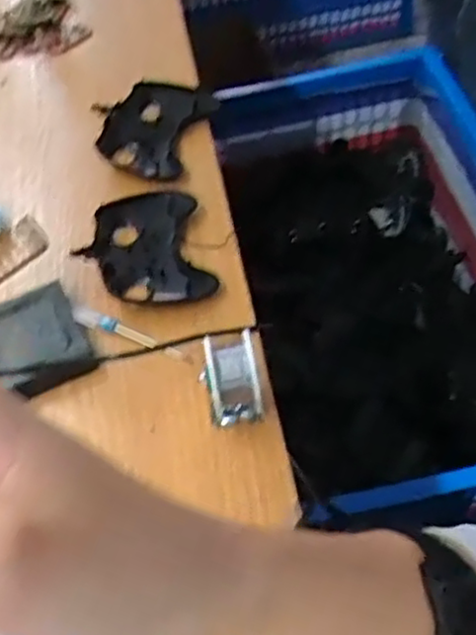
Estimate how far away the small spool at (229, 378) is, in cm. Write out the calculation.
Opposite edges: (223, 337), (239, 424)
Real size across the line of sight ≈ 5.8 cm
Apparent size = √((239 − 223)² + (424 − 337)²) = 88 px
Focal length ≈ 700 px
Distance from the camera = focal length × real size / apparent size = 700 × 5.8 / 88 = 46.1 cm
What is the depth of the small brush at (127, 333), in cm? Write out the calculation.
Opposite edges: (73, 312), (184, 354)
Real size across the line of sight ≈ 8.9 cm
Apparent size = √((184 − 73)² + (354 − 312)²) = 119 px
Distance from the camera = focal length × real size / apparent size = 700 × 8.9 / 119 = 52.4 cm
